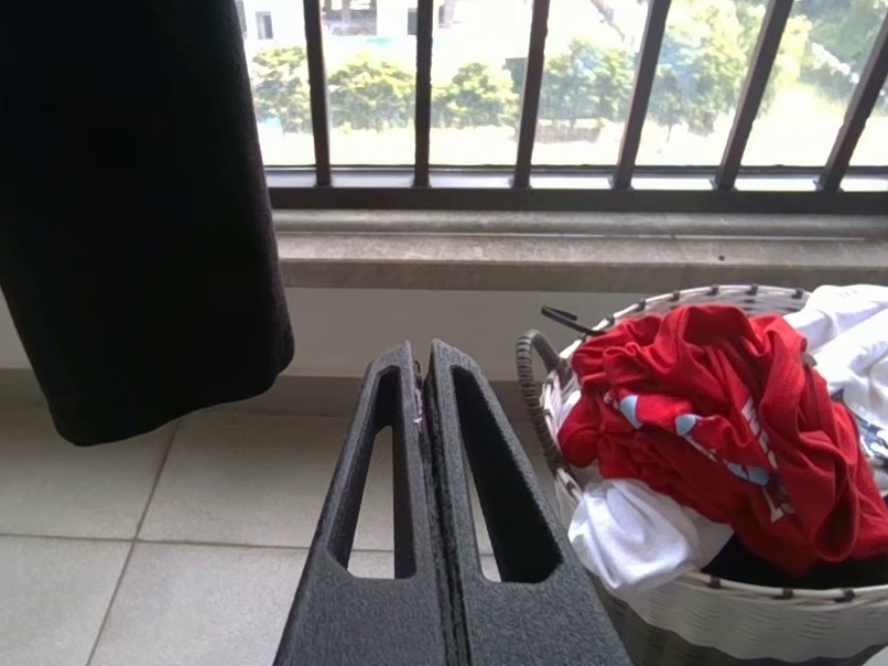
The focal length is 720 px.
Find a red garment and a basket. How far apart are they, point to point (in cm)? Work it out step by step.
Red garment: pixel (705, 416), depth: about 47.6 cm
Basket: pixel (745, 647), depth: about 53.5 cm
Difference across the image: about 18.7 cm
Depth difference = 53.5 - 47.6 = 5.9 cm
Distance = sqrt(difference across the image^2 + depth difference^2) = sqrt(18.7^2 + 5.9^2) = 19.6 cm
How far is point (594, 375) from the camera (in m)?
0.541
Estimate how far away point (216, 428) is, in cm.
105.3
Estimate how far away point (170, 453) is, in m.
1.018
